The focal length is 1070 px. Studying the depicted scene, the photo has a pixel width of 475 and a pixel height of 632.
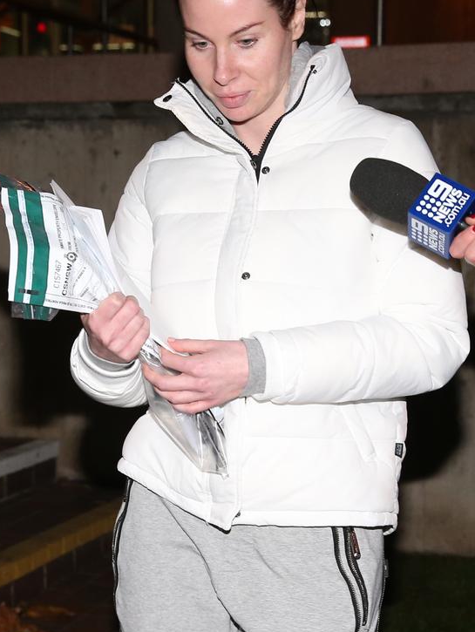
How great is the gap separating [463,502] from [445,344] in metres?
3.50

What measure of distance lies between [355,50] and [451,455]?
202cm

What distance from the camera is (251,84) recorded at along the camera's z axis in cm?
206

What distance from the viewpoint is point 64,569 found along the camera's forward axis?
4.90m

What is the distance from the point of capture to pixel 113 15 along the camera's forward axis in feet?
37.8

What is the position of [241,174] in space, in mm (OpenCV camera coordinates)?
(9, -279, 2113)

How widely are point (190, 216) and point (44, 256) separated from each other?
419mm

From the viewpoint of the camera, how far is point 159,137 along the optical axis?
17.8 ft

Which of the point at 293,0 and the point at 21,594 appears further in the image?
the point at 21,594

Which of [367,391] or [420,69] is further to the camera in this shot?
[420,69]

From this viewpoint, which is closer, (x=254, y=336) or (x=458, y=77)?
(x=254, y=336)

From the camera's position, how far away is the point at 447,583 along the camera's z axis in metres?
5.01

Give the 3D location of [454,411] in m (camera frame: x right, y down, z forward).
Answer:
(1.06, 0.47, 5.26)

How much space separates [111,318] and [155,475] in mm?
370

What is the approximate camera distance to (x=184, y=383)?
74.3 inches

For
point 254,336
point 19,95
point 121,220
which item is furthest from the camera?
point 19,95

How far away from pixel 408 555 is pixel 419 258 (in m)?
3.68

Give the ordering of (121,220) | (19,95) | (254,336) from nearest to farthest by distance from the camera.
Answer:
(254,336) < (121,220) < (19,95)

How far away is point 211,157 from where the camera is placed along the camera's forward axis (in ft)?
7.17

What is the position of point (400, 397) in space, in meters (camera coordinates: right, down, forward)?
(0.31, 0.16, 2.06)

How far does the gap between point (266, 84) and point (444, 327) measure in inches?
22.8

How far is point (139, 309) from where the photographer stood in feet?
6.36

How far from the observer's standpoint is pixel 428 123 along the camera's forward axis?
16.9 ft
